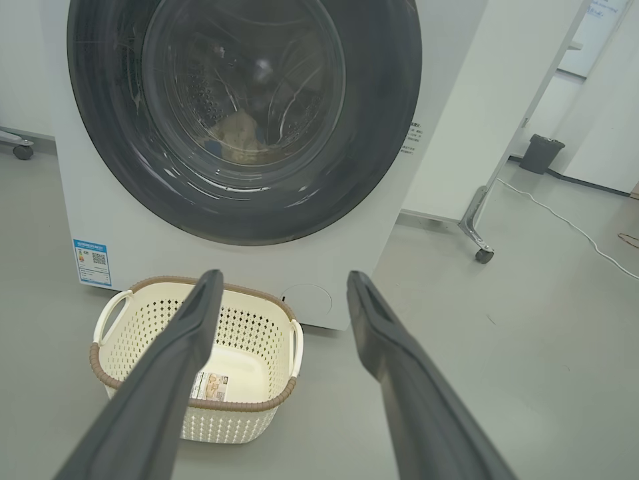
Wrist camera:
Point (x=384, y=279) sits 100.1 cm from the camera.
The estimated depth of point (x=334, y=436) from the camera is 55.4 cm.
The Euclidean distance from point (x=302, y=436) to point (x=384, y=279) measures 55.2 cm.
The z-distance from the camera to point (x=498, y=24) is 101.8 cm.
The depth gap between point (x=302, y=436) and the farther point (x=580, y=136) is 265.4 cm.
